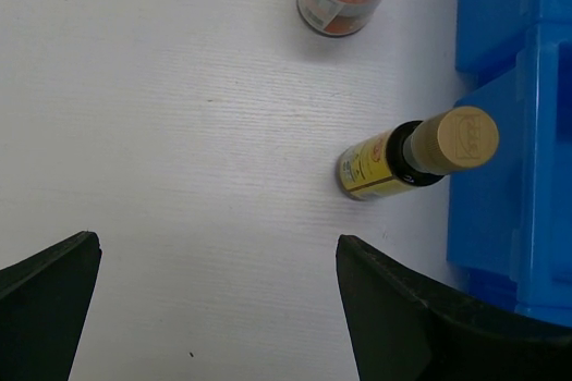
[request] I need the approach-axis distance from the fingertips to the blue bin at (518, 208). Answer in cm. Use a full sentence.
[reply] Along the gripper's pointing direction, the blue bin at (518, 208) lies ahead of the fingertips by 6.5 cm.
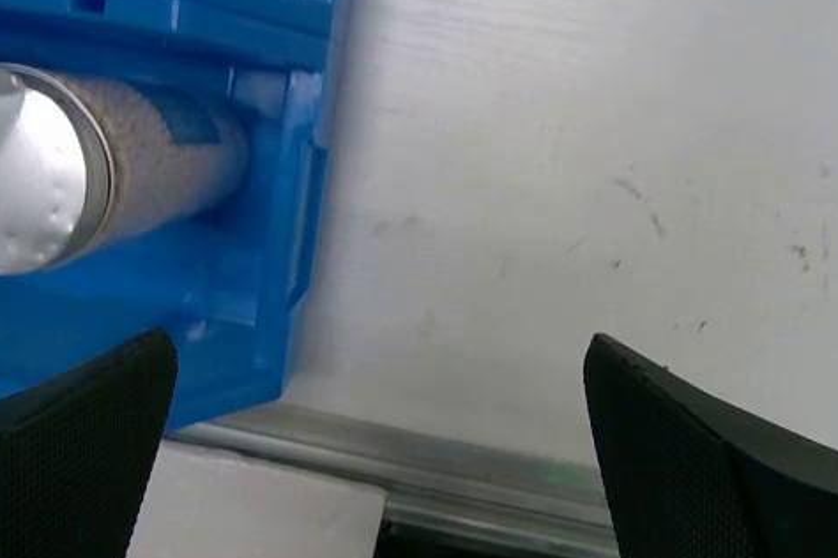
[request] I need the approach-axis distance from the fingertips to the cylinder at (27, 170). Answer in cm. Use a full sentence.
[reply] Along the gripper's pointing direction, the cylinder at (27, 170) lies ahead of the fingertips by 5.7 cm.
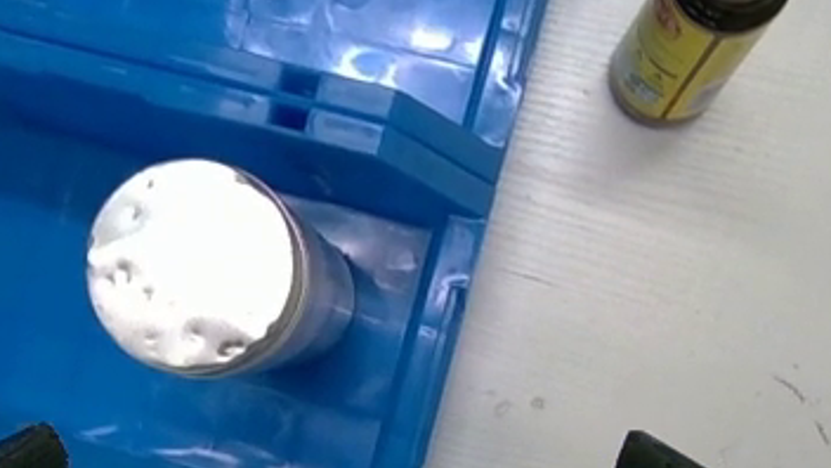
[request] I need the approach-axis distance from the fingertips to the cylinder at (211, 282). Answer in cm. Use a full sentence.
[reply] Along the gripper's pointing direction, the cylinder at (211, 282) lies ahead of the fingertips by 8.5 cm.
